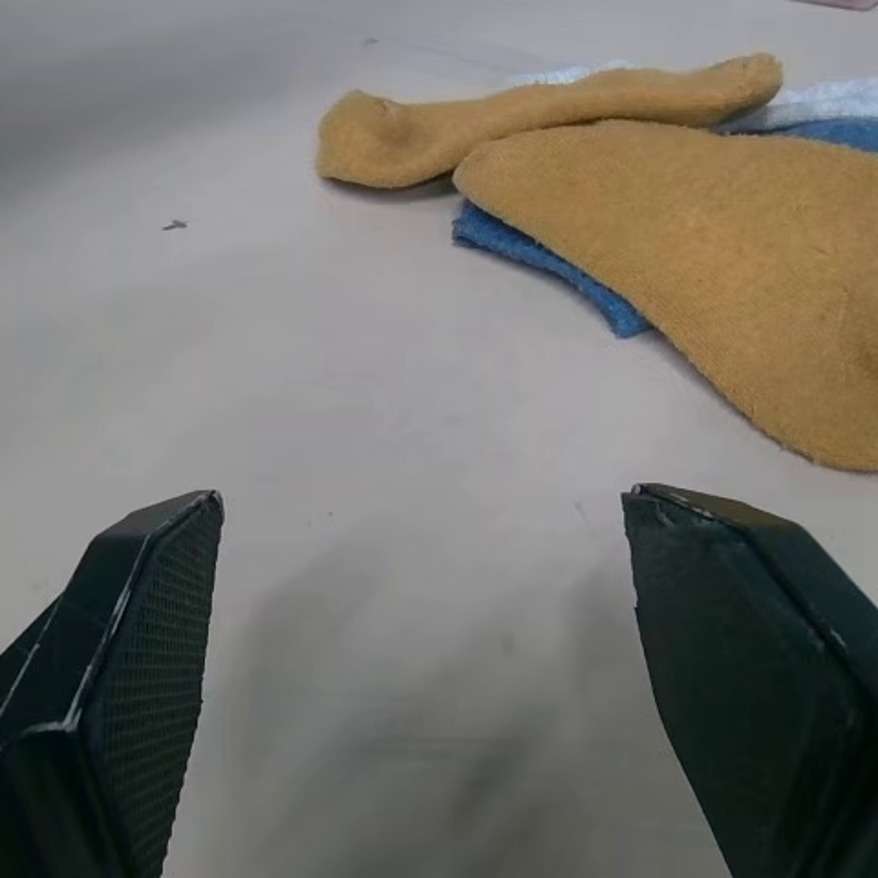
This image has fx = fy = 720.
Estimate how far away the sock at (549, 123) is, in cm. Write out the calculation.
Actual size ~ 15.5 cm
Endpoints: (318, 145), (761, 104)
Apparent size = sqrt((761 - 318)**2 + (145 - 104)**2) = 445 px
Depth = focal length * actual size / apparent size = 720 * 15.5 / 445 = 25.1 cm
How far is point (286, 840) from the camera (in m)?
0.11
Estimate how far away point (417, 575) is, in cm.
14.9
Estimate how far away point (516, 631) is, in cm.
13.9
